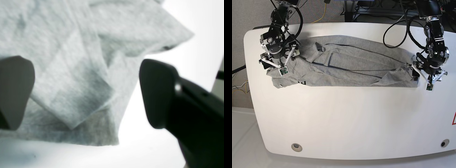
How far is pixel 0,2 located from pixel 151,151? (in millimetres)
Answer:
Roughly 250 millimeters in a straight line.
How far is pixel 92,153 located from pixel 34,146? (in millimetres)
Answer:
Roughly 71 millimeters in a straight line.
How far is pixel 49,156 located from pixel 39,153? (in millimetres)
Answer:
Roughly 12 millimeters in a straight line.
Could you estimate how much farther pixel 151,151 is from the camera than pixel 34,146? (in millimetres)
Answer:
That's about 86 millimeters.
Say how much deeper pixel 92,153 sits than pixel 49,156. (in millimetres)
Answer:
Pixel 92,153 is 28 millimeters farther back.
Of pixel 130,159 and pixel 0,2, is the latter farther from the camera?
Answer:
No.
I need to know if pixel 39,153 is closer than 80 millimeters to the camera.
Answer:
No.
